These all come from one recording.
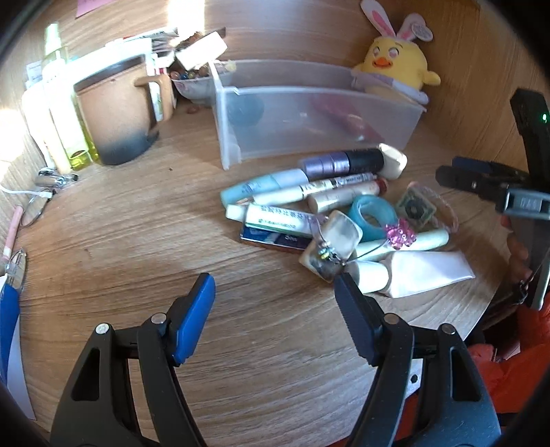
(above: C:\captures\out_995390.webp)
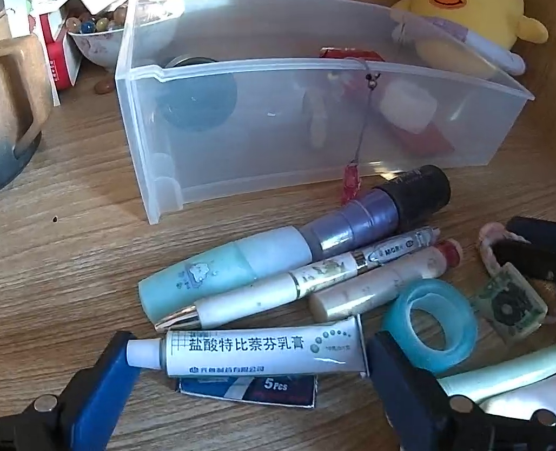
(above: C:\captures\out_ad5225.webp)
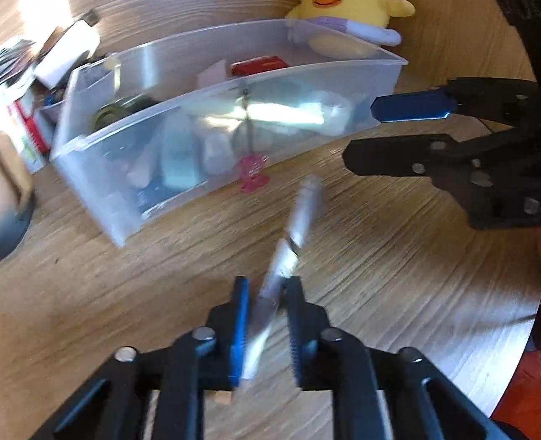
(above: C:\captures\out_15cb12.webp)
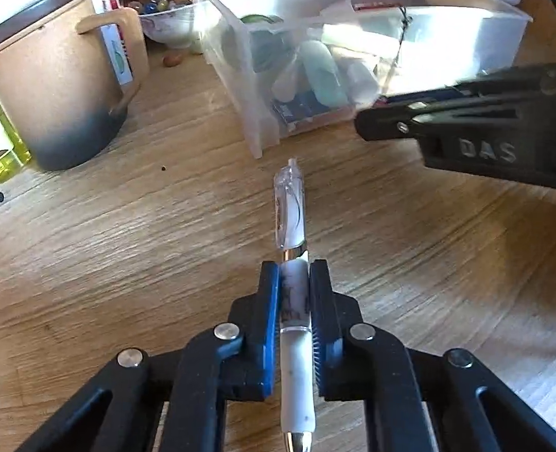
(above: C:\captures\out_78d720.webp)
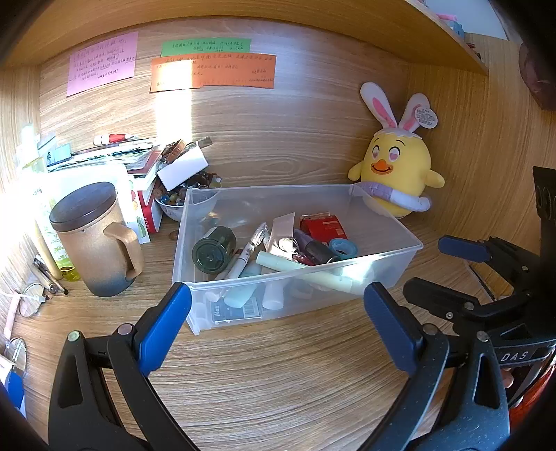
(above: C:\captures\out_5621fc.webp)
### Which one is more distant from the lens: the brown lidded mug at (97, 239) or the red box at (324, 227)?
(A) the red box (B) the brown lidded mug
A

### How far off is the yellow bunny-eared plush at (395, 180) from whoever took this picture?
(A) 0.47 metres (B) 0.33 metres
B

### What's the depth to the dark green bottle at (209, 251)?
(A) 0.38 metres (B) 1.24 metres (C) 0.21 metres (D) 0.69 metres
C

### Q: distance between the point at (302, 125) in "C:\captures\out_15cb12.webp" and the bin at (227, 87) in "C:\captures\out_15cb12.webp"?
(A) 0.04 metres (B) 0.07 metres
B

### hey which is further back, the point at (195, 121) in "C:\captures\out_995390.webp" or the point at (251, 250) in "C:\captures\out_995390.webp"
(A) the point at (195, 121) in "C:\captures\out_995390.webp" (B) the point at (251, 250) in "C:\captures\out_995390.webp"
A

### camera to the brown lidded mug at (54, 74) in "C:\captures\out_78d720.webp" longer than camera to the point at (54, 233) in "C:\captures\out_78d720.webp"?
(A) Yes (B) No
B

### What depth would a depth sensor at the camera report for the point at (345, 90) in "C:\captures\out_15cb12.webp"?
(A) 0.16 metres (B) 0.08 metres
A

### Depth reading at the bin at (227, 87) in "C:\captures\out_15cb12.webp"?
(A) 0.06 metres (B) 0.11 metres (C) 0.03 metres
B

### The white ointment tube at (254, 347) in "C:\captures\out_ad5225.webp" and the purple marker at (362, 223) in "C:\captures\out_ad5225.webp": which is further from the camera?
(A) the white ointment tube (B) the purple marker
B

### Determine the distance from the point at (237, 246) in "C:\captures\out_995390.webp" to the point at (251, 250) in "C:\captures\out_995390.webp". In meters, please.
0.01 metres

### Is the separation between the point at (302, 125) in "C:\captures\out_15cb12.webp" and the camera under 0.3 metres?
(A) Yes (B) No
A

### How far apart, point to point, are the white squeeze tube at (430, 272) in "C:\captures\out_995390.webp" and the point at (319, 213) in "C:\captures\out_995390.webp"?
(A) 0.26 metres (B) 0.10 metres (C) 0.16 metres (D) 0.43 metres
B

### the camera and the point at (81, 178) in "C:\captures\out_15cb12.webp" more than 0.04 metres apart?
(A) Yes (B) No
A

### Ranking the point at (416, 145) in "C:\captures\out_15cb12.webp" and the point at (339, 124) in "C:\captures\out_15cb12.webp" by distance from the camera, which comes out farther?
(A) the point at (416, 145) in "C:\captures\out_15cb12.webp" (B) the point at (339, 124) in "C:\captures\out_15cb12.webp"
B

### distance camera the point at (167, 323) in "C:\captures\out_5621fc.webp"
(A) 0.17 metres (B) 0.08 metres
B

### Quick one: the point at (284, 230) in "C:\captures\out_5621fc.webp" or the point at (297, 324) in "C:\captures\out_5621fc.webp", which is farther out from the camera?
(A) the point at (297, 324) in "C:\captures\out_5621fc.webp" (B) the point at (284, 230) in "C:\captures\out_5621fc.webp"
B

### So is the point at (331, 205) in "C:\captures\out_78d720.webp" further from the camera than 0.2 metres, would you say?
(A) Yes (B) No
B

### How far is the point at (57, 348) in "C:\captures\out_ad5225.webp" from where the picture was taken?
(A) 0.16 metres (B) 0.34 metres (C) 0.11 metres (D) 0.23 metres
C

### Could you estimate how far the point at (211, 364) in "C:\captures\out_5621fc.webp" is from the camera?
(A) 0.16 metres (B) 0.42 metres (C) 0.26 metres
A

